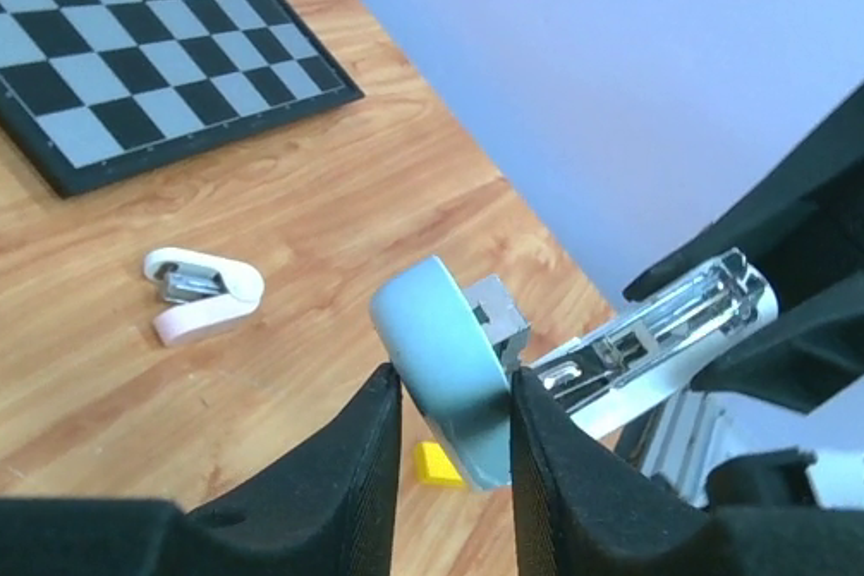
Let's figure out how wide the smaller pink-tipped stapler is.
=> 2.3 inches
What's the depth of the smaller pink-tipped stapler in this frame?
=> 16.8 inches
